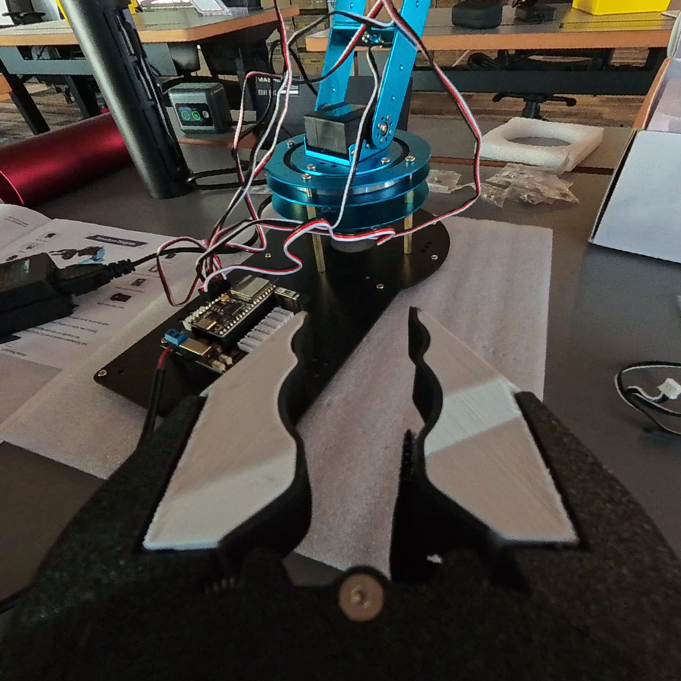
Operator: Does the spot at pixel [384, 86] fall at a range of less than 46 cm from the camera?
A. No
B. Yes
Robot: B. Yes
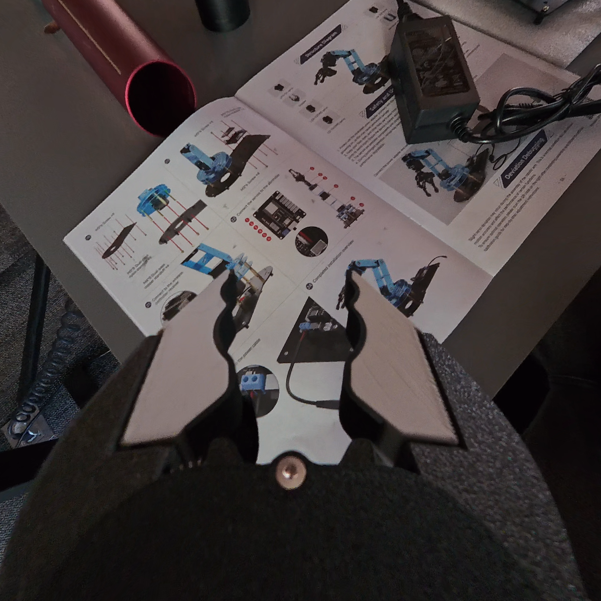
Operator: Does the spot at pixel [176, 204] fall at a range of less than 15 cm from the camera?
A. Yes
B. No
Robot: B. No
